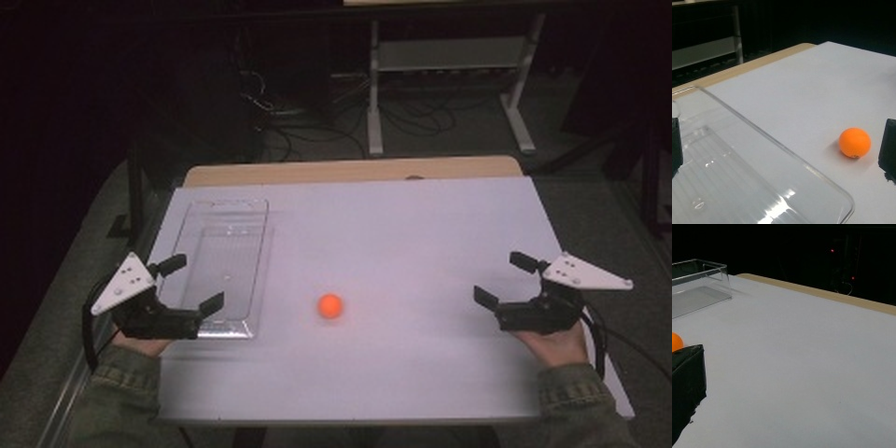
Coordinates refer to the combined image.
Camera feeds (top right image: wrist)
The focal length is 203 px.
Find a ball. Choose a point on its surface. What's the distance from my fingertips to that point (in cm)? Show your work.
Where the fingertips would meet: pixel (779, 125), depth: about 11.4 cm
Ball: pixel (855, 142), depth: about 26.0 cm
Forward = object depth - fingertip depth = 26.0 - 11.4 = 14.6 cm
Right of the fingertips: about 11.0 cm
Down from the fingertips: about 3.1 cm
Straight-line distance = sqrt(forward^2 + right^2 + down^2) = sqrt(14.6^2 + 11.0^2 + 3.1^2) = 18.5 cm
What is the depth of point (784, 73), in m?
0.51
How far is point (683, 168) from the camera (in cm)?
27.4
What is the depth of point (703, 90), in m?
0.29
